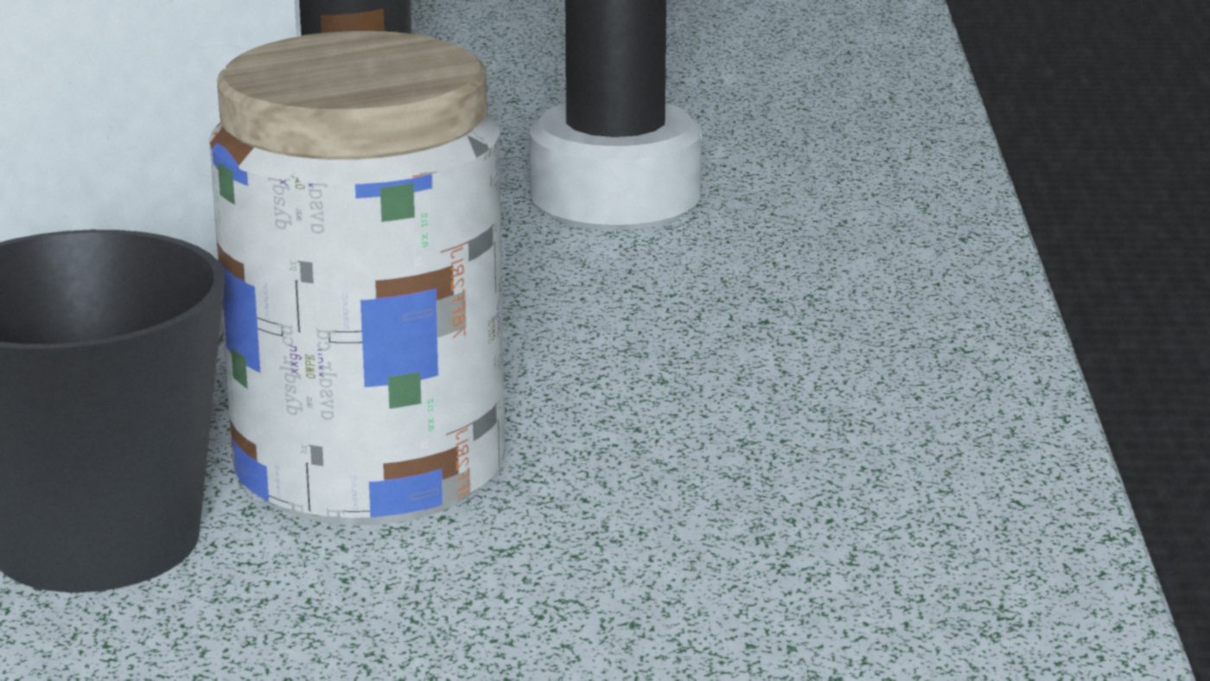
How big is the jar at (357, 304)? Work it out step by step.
Physical size ≈ 14.9 cm
Edge pixels: (352, 31), (362, 524)
Size in the image = √((362 - 352)² + (524 - 31)²) = 493 px
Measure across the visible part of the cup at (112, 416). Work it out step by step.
Physical size ≈ 10.8 cm
Edge pixels: (112, 229), (112, 588)
Size in the image = 588 - 229 = 359 px
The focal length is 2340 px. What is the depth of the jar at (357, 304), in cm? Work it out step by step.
Depth = focal length · physical size / size in the image = 2340 · 14.9 / 493 = 70.7 cm
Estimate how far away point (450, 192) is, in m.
0.66
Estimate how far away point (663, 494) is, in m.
0.72
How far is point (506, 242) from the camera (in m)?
0.91
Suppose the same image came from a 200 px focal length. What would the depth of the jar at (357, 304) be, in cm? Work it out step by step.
Depth = focal length · physical size / size in the image = 200 · 14.9 / 493 = 6.0 cm
